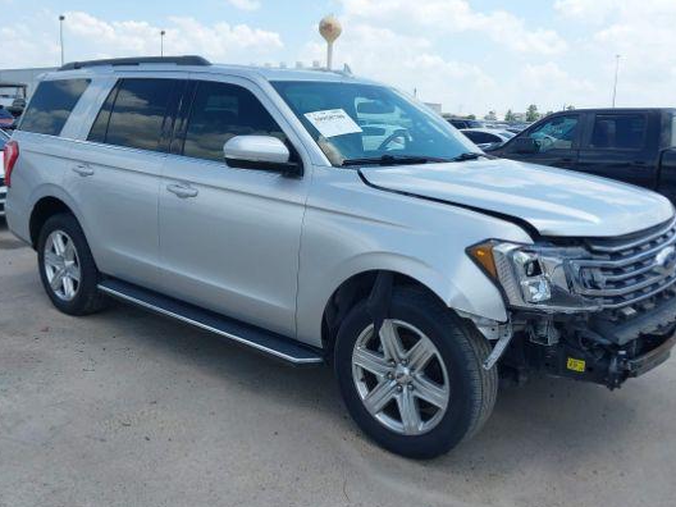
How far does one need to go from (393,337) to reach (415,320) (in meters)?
0.20

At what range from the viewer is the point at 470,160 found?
4.33 m

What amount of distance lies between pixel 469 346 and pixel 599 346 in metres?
0.59

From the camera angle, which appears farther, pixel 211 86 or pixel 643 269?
pixel 211 86

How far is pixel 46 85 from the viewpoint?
18.8 feet

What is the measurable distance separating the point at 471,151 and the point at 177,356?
2.44 m

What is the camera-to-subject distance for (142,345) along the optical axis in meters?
4.92

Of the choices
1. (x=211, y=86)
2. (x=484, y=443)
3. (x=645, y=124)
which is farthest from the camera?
(x=645, y=124)

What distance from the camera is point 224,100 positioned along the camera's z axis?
4264mm

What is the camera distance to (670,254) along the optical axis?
3542 mm

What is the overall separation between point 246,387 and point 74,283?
79.0 inches

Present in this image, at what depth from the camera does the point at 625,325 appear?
3183 mm

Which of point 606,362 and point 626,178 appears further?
point 626,178

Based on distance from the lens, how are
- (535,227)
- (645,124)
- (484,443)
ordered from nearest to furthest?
(535,227) → (484,443) → (645,124)

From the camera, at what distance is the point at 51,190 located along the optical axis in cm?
531

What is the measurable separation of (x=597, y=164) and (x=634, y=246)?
608 cm

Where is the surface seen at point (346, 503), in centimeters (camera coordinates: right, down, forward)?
(4, 111, 307)

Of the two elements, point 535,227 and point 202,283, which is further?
point 202,283

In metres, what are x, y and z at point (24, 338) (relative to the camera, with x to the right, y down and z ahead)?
(-2.27, 0.62, 4.99)

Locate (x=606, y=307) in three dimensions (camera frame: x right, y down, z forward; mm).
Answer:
(1198, 243, 3058)

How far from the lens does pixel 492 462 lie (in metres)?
3.45

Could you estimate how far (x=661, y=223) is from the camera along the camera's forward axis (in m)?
3.56

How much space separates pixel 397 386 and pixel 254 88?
1.96 m
